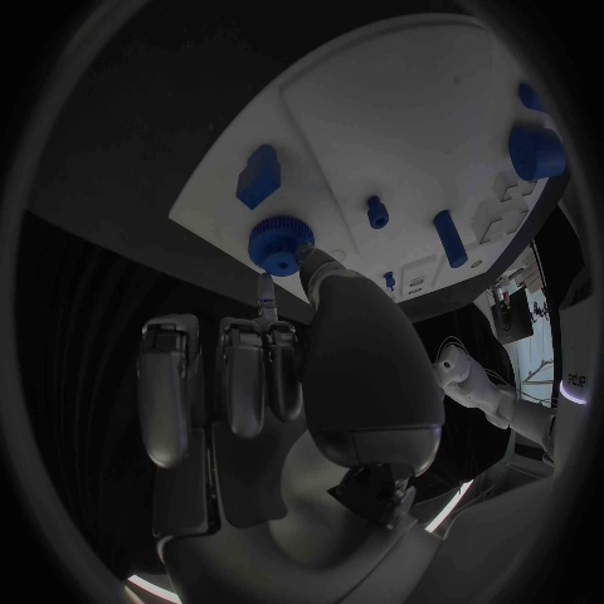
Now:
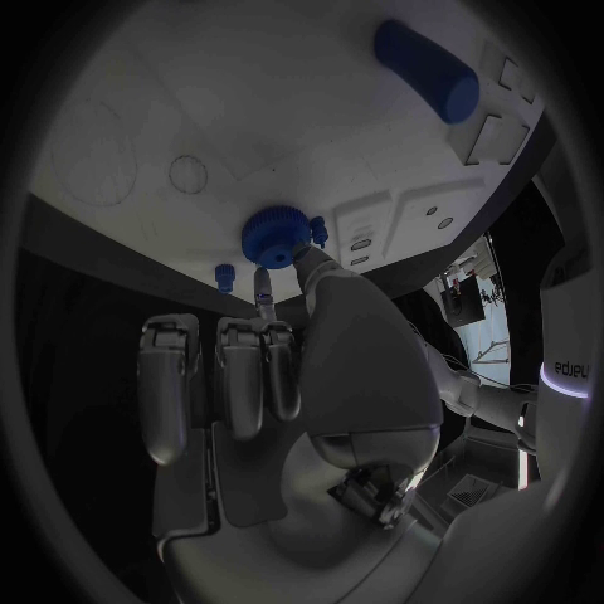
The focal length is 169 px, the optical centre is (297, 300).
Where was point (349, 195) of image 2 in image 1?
[412, 259]
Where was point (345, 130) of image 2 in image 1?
[415, 245]
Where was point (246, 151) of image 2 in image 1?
[372, 255]
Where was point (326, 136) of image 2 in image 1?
[406, 248]
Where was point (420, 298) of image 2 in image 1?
[471, 314]
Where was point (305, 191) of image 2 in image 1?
[389, 260]
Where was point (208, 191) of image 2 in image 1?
[341, 262]
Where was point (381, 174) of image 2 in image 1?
[431, 248]
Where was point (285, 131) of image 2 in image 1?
[390, 248]
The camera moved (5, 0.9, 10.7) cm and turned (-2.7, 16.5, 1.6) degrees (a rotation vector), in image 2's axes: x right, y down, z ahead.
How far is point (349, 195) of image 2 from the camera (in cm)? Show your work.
In image 1: (412, 259)
Lens distortion: too large to triangulate
Estimated depth: about 12.1 cm
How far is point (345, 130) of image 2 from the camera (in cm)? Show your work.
In image 1: (415, 245)
Lens distortion: too large to triangulate
Estimated depth: about 6.2 cm
